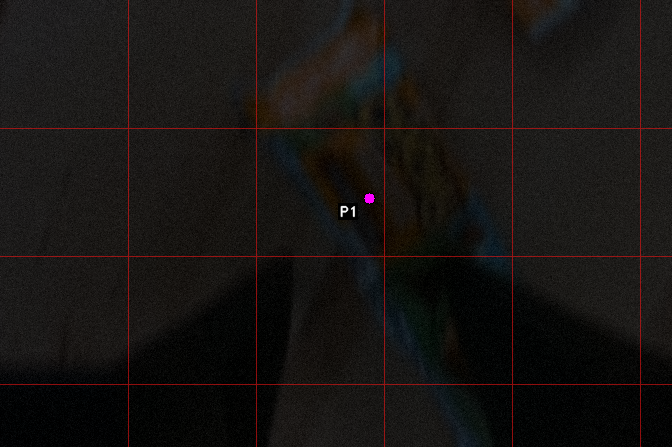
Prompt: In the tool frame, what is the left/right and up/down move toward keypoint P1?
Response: 0.1 in to the left and 0.9 in up

